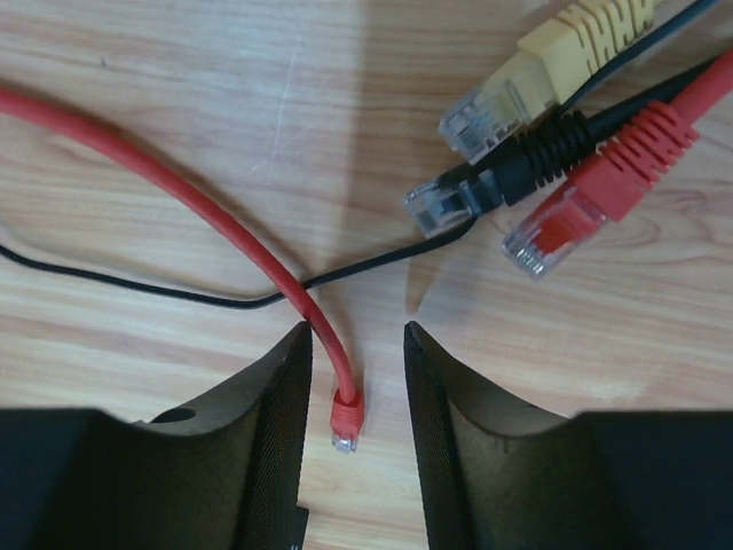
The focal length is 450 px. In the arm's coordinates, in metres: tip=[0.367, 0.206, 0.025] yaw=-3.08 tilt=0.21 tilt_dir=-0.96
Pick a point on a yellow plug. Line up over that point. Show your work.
Yellow plug: pixel (566, 50)
Where the gripper would land: (361, 316)
Error right in the image: about 0.042 m
Error up in the image: about 0.090 m
Image right, in the arm's axes = (cos(yaw), sin(yaw)) = (cos(-3.08), sin(-3.08)) = (-0.998, -0.062)
Image up, in the arm's axes = (-sin(yaw), cos(yaw)) = (0.062, -0.998)
Move = error right * image right + error up * image up = 0.042 * (-0.998, -0.062) + 0.090 * (0.062, -0.998) = (-0.036, -0.092) m
New position = tip + move = (0.367, 0.206) + (-0.036, -0.092) = (0.331, 0.114) m
Distance to move = sqrt((-0.036)^2 + (-0.092)^2) = 0.099 m
Lined up before moving (within 0.02 m)? 0.099 >= 0.02, so no
